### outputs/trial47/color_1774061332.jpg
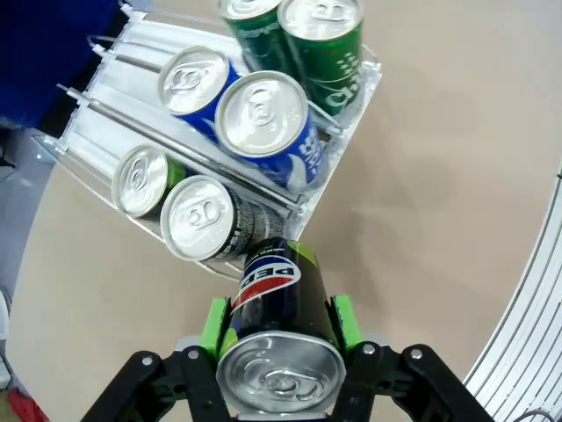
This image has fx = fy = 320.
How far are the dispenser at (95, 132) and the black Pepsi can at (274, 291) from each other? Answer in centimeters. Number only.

36.9

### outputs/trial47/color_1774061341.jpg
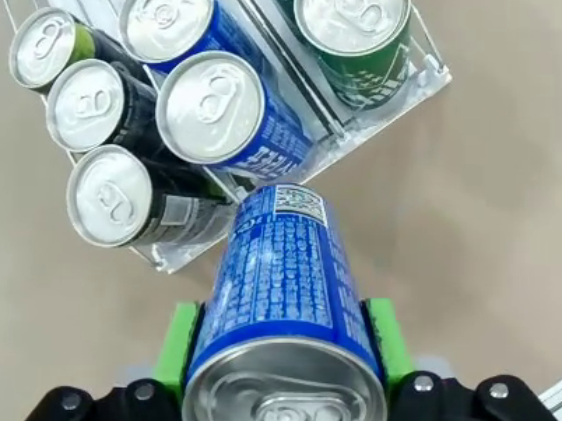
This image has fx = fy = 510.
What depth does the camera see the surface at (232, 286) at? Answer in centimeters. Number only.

14.7

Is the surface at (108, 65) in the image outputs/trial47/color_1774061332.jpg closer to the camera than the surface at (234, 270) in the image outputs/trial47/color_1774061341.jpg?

No.

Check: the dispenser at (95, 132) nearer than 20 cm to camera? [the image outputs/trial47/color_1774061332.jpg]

No.

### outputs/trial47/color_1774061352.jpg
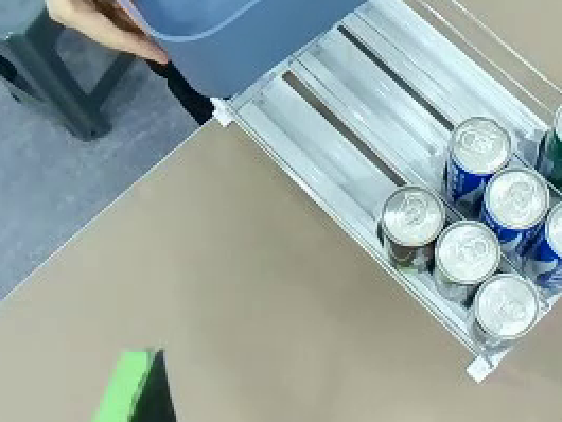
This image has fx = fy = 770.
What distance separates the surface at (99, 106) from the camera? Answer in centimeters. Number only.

179.9

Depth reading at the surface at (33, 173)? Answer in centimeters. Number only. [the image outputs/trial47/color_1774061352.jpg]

182.2

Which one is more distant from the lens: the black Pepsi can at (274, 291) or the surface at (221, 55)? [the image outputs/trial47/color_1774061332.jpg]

surface at (221, 55)

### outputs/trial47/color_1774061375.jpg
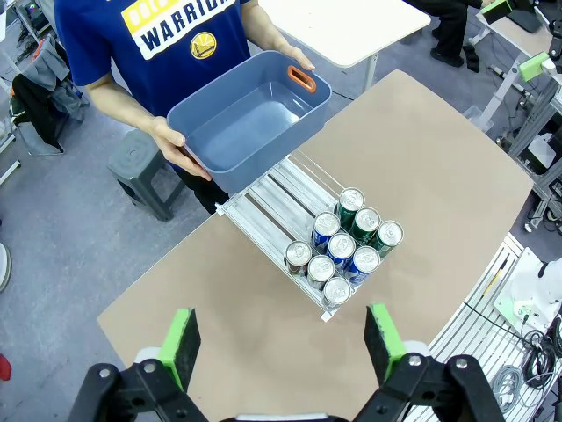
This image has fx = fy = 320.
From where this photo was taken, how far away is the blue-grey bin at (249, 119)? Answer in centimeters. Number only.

64.5

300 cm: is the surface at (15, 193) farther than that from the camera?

No.

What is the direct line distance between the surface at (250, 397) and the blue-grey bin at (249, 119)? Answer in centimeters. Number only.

60.3

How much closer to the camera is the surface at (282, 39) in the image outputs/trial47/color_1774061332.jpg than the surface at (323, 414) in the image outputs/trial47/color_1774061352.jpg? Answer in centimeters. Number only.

49.5

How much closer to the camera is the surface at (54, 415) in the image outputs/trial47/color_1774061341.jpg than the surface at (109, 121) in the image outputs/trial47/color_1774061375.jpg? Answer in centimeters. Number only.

198.8

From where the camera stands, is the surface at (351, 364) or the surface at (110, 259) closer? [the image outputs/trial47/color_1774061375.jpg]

surface at (351, 364)

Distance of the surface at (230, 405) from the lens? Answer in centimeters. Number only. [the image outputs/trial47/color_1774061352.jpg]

71.6

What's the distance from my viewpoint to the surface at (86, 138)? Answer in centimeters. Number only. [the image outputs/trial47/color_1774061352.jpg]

182.6

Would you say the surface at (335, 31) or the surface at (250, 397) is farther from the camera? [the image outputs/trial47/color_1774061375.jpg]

surface at (335, 31)

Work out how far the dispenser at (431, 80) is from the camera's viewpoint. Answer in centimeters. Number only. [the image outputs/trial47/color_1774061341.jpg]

32.7

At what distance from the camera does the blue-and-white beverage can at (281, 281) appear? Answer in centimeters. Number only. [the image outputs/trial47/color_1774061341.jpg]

14.0

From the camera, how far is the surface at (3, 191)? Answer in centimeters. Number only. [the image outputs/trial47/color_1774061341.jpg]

42.0

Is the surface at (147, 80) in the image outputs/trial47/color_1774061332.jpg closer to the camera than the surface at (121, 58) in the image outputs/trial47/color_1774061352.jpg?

Yes.

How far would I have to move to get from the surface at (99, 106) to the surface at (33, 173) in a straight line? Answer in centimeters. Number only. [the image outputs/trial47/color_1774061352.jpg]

23.5

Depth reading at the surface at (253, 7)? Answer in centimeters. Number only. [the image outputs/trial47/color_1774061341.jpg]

36.2

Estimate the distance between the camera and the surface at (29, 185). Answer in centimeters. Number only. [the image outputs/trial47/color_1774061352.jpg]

181.5

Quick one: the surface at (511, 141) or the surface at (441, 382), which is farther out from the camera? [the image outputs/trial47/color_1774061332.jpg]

surface at (511, 141)

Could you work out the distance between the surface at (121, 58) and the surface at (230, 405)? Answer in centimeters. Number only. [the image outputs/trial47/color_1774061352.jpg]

125.7

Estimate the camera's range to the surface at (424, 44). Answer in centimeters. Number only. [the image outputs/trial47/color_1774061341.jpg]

33.7

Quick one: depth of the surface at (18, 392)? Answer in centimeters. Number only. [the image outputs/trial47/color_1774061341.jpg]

41.0

